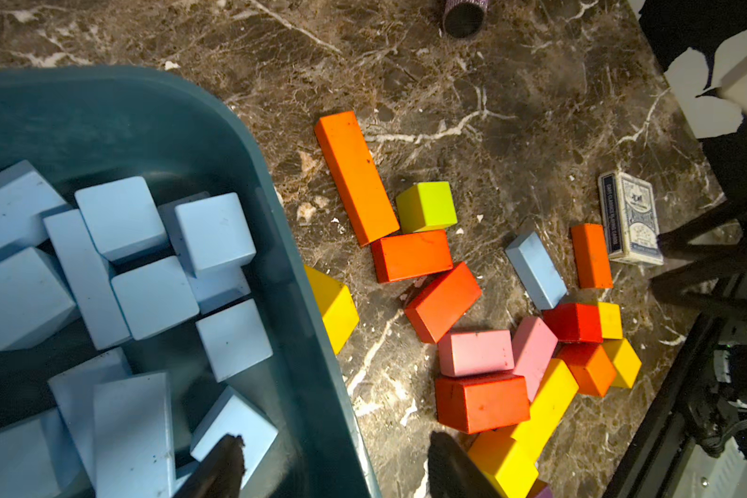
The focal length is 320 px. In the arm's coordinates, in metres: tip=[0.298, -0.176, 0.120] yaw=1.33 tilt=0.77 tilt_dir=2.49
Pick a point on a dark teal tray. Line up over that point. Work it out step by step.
Dark teal tray: pixel (98, 125)
Spot straight below the gripper: (269, 396)
Gap right in the image ≈ -0.091 m
Gap up in the image ≈ 0.121 m
Image right, in the arm's axes = (cos(yaw), sin(yaw)) = (cos(1.33), sin(1.33)) = (0.238, 0.971)
Image up, in the arm's axes = (-sin(yaw), cos(yaw)) = (-0.971, 0.238)
Move = gap right × image right + gap up × image up = -0.091 × (0.238, 0.971) + 0.121 × (-0.971, 0.238) = (-0.139, -0.060) m
New position = tip + move = (0.298, -0.176) + (-0.139, -0.060) = (0.159, -0.236) m
Length of the move = √((-0.139)² + (-0.060)²) = 0.151 m
Lined up before moving (within 0.02 m)? 0.151 ≥ 0.02, so no
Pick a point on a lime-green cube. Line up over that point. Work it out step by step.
Lime-green cube: pixel (424, 203)
Spot straight below the gripper: (269, 396)
Gap right in the image ≈ 0.099 m
Gap up in the image ≈ 0.119 m
Image right, in the arm's axes = (cos(yaw), sin(yaw)) = (cos(1.33), sin(1.33)) = (0.238, 0.971)
Image up, in the arm's axes = (-sin(yaw), cos(yaw)) = (-0.971, 0.238)
Move = gap right × image right + gap up × image up = 0.099 × (0.238, 0.971) + 0.119 × (-0.971, 0.238) = (-0.092, 0.124) m
New position = tip + move = (0.298, -0.176) + (-0.092, 0.124) = (0.206, -0.052) m
Length of the move = √((-0.092)² + 0.124²) = 0.154 m
Lined up before moving (within 0.02 m)? 0.154 ≥ 0.02, so no
